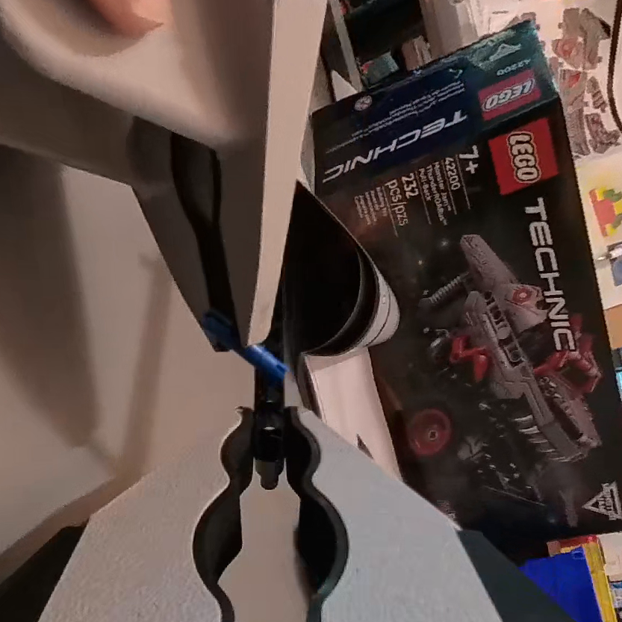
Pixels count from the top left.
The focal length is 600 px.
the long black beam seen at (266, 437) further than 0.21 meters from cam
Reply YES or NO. NO.
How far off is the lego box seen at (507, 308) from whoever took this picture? 38.1 centimeters.
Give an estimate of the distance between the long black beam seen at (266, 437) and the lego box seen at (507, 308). 28.0 centimeters.
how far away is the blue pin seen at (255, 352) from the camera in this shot 13.9 centimeters.
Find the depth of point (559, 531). 39.4 centimeters.
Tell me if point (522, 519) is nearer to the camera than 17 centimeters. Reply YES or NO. NO.
